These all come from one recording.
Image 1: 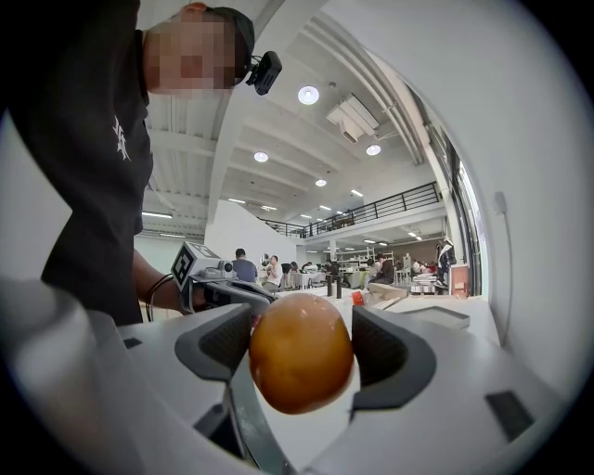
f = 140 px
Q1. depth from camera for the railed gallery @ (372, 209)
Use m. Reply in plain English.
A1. 5.68 m or so.

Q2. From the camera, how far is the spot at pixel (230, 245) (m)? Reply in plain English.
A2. 4.45 m from the camera.

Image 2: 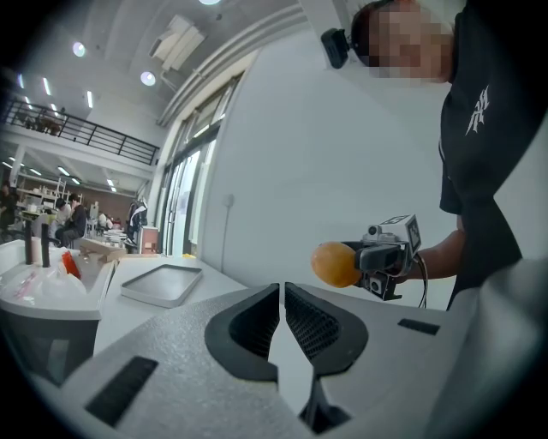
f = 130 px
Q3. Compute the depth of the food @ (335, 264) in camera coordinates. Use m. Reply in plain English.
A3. Approximately 0.16 m.

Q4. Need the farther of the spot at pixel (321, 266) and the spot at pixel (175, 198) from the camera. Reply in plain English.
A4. The spot at pixel (175, 198).

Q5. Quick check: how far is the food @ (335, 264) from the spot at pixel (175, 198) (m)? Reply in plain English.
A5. roughly 3.15 m

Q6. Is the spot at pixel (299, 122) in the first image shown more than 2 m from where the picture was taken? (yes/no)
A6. Yes.

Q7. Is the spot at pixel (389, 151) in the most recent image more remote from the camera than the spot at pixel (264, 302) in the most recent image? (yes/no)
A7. Yes.

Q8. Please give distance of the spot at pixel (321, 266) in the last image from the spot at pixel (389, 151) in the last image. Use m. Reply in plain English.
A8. Approximately 0.69 m.

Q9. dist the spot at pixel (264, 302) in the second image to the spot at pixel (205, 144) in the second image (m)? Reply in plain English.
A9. My estimate is 2.70 m.

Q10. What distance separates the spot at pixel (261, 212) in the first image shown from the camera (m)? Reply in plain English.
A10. Close to 7.68 m.

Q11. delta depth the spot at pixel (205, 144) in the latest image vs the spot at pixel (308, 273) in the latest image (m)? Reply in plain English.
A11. My estimate is 1.40 m.

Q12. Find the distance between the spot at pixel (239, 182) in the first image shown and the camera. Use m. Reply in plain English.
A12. It's 6.36 m away.

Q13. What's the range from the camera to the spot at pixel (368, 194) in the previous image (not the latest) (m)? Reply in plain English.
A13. I'd estimate 5.65 m.

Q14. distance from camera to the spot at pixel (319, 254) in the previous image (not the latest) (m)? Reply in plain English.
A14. That's 7.67 m.

